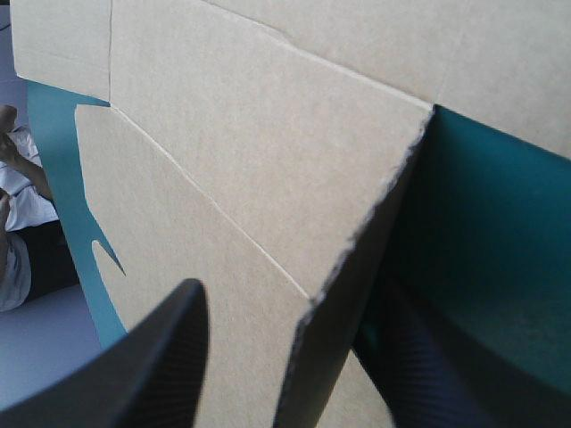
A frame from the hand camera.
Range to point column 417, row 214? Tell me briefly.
Looks like 13.7 centimetres.
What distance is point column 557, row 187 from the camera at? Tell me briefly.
Roughly 10.5 centimetres from the viewpoint.
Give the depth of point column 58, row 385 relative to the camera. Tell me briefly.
7.1 centimetres, roughly.
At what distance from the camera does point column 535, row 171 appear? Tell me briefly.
10.7 centimetres.
